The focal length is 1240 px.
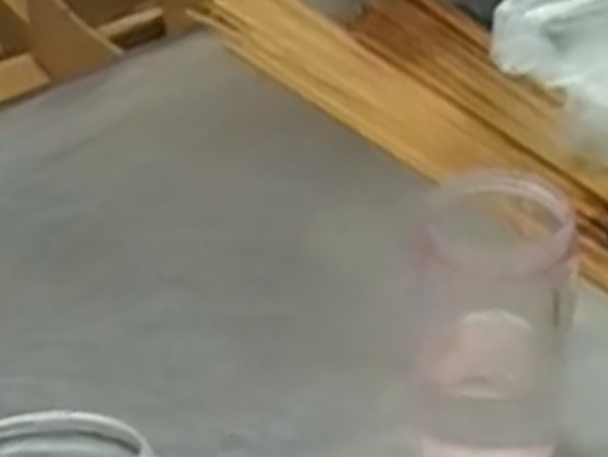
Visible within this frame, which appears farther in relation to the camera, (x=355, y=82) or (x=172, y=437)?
(x=355, y=82)

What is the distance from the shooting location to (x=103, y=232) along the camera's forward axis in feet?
2.456

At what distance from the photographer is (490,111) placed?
801mm

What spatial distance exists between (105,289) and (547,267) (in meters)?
0.283

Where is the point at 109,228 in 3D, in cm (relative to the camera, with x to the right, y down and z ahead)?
(-11.8, 0.0, 74.7)

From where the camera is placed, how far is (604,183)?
28.74 inches

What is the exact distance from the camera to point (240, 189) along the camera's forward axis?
742 millimetres

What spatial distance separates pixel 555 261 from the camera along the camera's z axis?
19.87 inches

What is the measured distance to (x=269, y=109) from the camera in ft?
2.616

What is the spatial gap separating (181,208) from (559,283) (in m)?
0.298

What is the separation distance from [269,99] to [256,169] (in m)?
0.076

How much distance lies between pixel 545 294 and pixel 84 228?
33.9cm

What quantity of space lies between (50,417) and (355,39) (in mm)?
439

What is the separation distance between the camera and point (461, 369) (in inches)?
22.76

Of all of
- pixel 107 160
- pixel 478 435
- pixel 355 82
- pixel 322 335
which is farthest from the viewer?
pixel 355 82

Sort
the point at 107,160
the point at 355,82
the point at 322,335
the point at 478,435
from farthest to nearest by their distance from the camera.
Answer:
1. the point at 355,82
2. the point at 107,160
3. the point at 322,335
4. the point at 478,435

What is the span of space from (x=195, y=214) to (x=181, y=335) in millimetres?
101

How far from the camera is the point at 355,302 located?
2.132 feet

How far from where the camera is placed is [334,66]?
3.109 feet

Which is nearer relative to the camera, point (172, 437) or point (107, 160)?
point (172, 437)

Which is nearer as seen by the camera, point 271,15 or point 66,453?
point 66,453

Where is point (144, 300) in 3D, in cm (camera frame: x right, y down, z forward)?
(-8.8, 3.9, 68.0)

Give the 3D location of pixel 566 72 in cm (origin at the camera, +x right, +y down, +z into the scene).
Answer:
(13.9, -8.2, 66.7)
